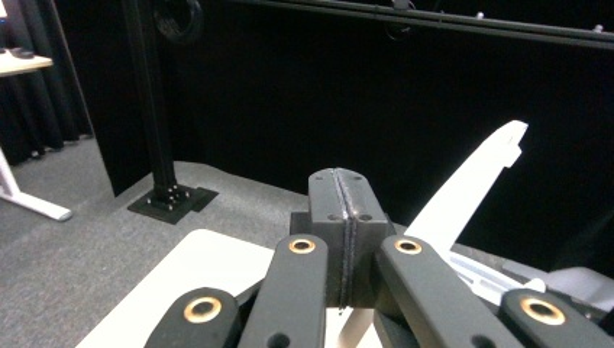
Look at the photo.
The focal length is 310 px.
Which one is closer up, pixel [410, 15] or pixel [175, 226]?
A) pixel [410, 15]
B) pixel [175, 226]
A
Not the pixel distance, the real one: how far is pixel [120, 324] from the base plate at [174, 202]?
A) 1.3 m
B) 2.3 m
A
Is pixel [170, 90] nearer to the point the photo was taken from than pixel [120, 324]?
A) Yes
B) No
B
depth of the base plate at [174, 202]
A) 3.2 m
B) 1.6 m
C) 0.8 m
B
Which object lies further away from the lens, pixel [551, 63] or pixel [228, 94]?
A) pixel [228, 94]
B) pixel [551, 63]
A
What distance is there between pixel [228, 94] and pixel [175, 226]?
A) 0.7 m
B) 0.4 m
A
